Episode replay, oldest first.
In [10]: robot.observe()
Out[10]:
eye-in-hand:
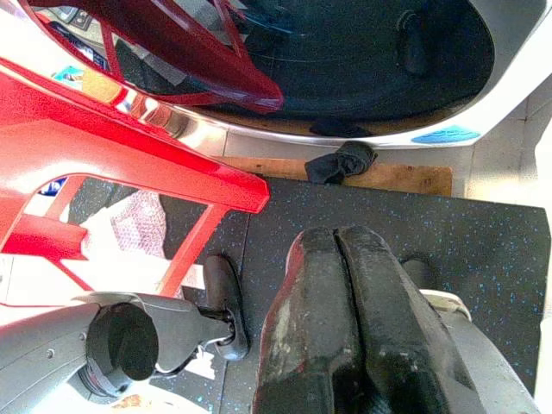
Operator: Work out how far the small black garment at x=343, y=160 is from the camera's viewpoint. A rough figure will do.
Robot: about 653 mm
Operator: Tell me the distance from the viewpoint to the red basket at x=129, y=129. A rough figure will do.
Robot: about 404 mm
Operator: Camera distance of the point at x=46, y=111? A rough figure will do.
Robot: about 318 mm
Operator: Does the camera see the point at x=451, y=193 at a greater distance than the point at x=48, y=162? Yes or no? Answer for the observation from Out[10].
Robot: yes
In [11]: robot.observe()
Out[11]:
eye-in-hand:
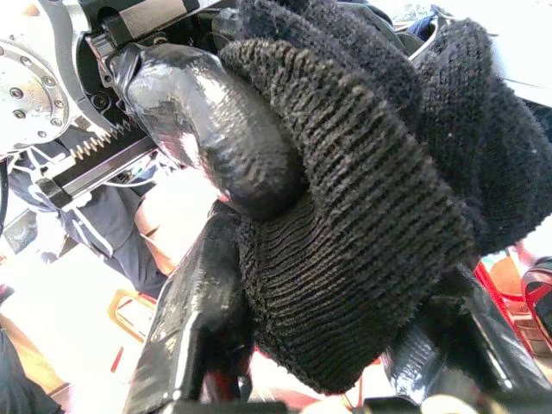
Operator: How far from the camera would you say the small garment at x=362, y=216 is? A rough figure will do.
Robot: about 53 mm
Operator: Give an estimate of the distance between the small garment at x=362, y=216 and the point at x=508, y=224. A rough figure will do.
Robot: about 34 mm
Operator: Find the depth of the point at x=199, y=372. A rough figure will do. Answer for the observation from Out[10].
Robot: about 707 mm
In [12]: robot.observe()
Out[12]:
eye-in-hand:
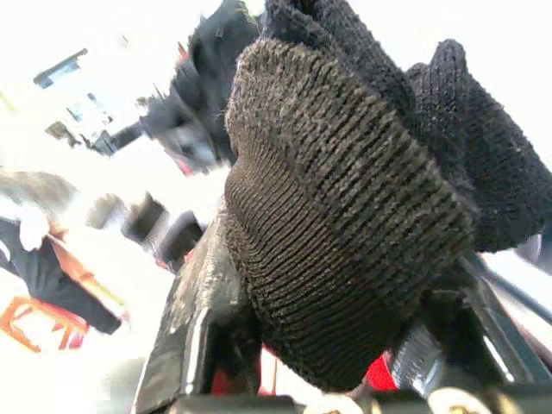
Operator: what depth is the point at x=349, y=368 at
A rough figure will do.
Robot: about 60 mm
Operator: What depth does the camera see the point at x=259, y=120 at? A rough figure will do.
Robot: about 62 mm
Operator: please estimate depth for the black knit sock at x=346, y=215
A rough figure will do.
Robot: about 54 mm
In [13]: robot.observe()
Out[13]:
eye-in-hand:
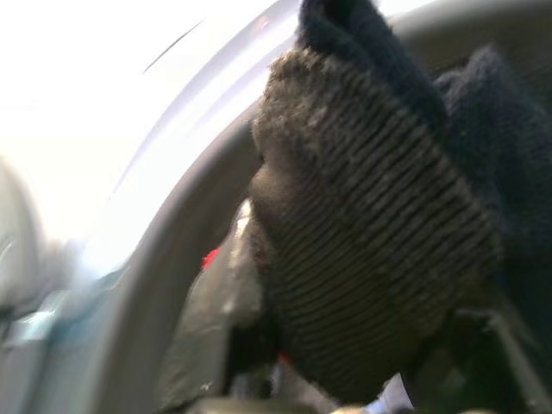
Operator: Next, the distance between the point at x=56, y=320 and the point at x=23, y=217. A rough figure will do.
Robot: about 65 mm
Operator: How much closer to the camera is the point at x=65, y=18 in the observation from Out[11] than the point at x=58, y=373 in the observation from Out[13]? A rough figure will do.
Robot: 81 mm
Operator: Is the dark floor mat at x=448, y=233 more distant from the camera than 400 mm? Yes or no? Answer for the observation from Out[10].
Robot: yes
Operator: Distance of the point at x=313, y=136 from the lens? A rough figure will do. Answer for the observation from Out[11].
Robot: about 56 mm
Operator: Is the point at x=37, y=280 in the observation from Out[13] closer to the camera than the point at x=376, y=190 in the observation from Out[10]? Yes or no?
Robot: yes
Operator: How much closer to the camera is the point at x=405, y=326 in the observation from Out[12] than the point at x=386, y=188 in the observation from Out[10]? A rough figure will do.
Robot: 605 mm
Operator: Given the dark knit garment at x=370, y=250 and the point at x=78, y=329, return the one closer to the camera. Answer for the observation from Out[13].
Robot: the dark knit garment at x=370, y=250
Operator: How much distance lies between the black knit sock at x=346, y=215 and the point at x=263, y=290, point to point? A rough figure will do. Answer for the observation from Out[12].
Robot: about 19 mm
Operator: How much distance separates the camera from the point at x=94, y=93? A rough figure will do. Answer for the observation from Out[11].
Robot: about 119 mm
